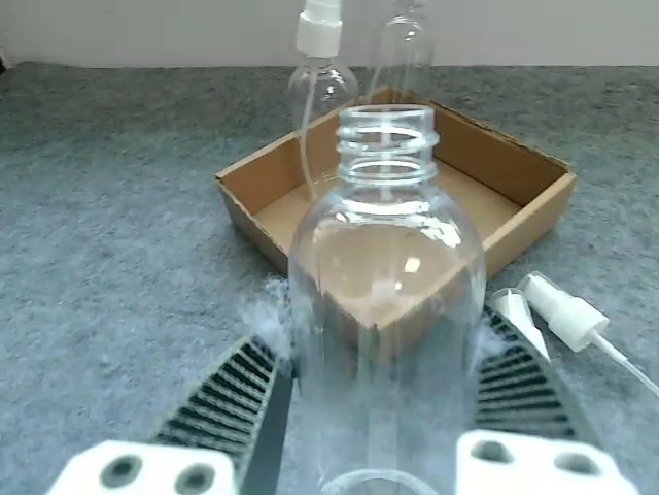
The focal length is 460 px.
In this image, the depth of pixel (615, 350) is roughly 222 millimetres.
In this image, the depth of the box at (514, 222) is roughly 238 millimetres.
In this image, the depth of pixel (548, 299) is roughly 235 millimetres.
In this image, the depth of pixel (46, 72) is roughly 506 millimetres.
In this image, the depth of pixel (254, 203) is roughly 313 millimetres.
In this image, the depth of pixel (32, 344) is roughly 269 millimetres.
